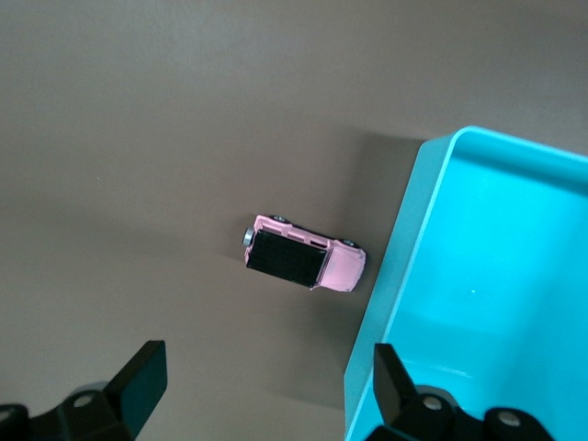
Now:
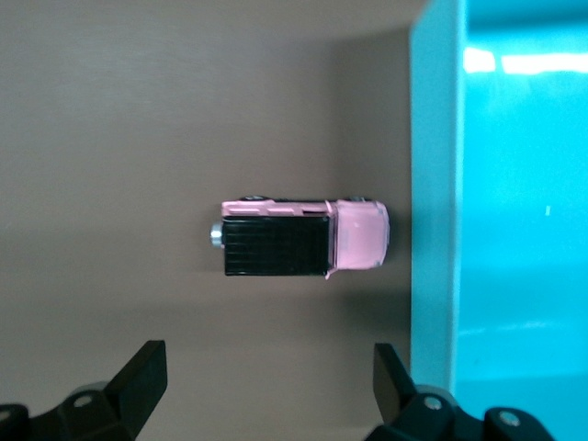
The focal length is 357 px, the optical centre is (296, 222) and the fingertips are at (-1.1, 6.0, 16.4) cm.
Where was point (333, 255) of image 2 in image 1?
[320, 276]
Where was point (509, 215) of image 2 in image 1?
[446, 285]
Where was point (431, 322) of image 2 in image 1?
[370, 337]
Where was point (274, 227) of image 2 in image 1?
[289, 246]
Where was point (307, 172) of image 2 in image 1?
[321, 212]
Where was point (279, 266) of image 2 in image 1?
[284, 273]
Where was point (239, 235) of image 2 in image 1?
[264, 244]
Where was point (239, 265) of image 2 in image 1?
[257, 263]
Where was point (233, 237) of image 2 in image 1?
[260, 244]
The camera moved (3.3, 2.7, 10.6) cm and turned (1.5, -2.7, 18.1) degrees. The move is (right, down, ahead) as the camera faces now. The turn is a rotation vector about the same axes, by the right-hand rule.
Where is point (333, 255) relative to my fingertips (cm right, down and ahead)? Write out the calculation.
Match in image 1: (320, 276)
Lens distortion: small, but the parallax is too slight for a reliable depth
Depth ≈ 24.8 cm
Right of the camera = (x - centre x) · depth / focal length = (333 - 296) · 24.8 / 357 = 2.6 cm
Down from the camera = (y - centre y) · depth / focal length = (255 - 222) · 24.8 / 357 = 2.3 cm
Offset = (right, down, depth) - fingertips = (2.6, 2.3, 24.8) - (-1.1, 6.0, 16.4) = (3.7, -3.7, 8.4) cm
Is that point where the fingertips would close? no
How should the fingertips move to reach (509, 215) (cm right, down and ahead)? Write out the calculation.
Match in image 1: (446, 285)
Lens distortion: small
Without the rotation = (446, 285) rotated by (-1.5, 2.7, -18.1) degrees = (481, 242)
Parallax in x = 481 - 509 = -28 px
Pixels from centre = 481 - 296 = 185 px
Depth = (focal length · move right - pixels from centre · move ahead) / parallax = (357 · 3.3 - 185 · 10.6) / (-28) = (1178.1 - 1961) / (-28) = -782.9 / (-28) = 28.0 cm
Right of the camera ≈ 17.0 cm
Down from the camera ≈ -0.5 cm
Offset = (right, down, depth) - fingertips = (17.0, -0.5, 28.0) - (-1.1, 6.0, 16.4) = (18.1, -6.5, 11.6) cm
Is that point where the fingertips would close? no
